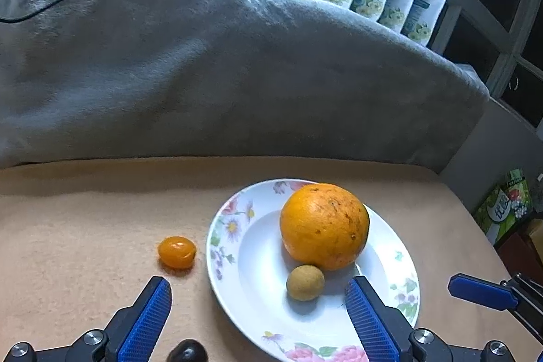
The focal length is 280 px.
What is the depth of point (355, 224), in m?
0.200
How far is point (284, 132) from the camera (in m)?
0.280
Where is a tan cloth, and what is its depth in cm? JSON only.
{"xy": [52, 247], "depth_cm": 17.9}
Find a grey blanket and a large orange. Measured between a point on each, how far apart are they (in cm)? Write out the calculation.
Grey blanket: at (196, 57), depth ≈ 19.2 cm
Large orange: at (323, 220), depth ≈ 19.6 cm
Offset in the image plane ≈ 15.7 cm
Depth offset = 19.6 − 19.2 = 0.4 cm
Total distance = √(offset in the image plane² + depth offset²) = √(15.7² + 0.4²) = 15.7 cm
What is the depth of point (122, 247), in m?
0.201
